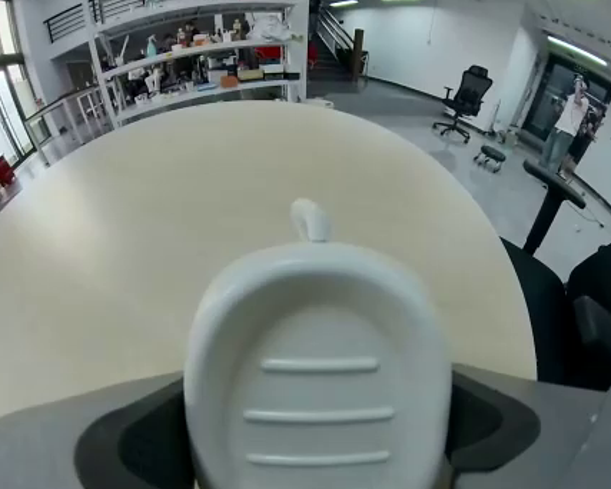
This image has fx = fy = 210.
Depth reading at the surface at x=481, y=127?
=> approx. 10.4 ft
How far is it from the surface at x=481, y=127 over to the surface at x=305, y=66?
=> approx. 11.5 ft
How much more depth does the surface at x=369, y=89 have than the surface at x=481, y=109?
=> approx. 2.9 ft
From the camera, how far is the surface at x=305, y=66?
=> approx. 7.2 ft
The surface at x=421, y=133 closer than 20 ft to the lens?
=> yes
